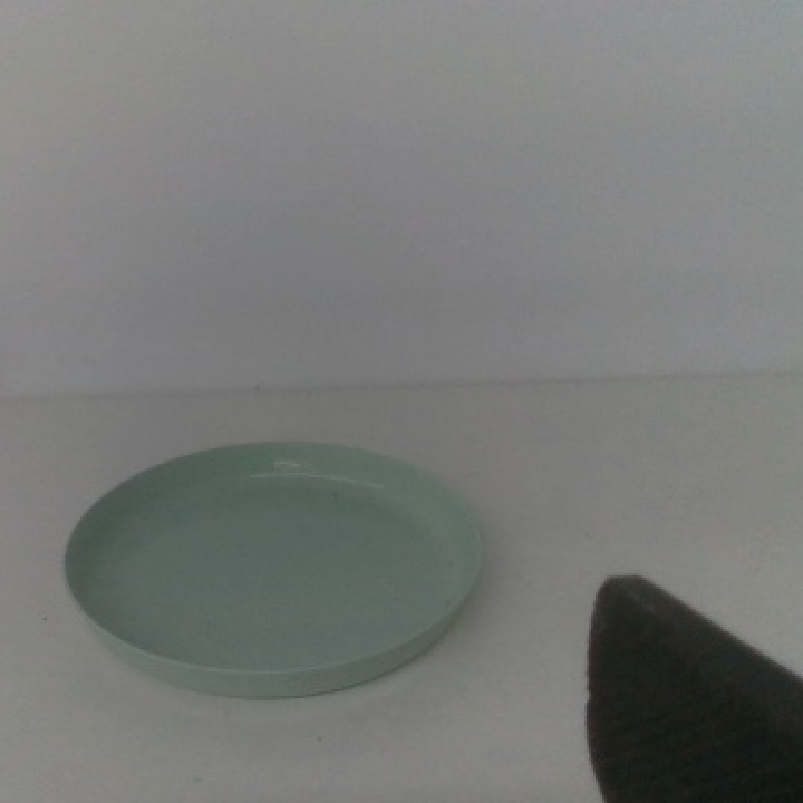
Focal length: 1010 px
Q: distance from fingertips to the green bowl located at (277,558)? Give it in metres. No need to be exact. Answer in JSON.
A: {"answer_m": 0.35}
